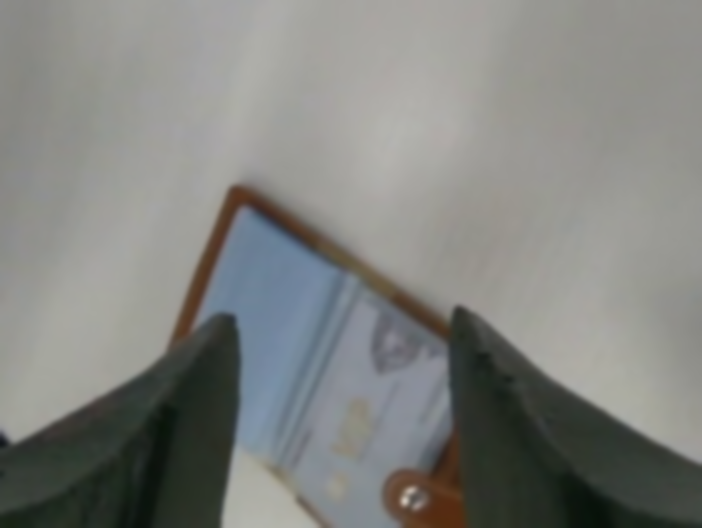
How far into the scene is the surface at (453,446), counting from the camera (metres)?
Around 0.289 m.
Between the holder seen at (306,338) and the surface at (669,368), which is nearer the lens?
The surface at (669,368).
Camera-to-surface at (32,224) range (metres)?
Around 0.457 m.
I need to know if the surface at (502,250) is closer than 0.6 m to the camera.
Yes.
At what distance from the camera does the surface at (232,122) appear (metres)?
Around 0.364 m.
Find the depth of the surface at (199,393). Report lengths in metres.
Around 0.108 m.
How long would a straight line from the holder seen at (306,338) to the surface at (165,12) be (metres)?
Around 0.188 m.
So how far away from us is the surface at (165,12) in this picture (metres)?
Around 0.390 m.
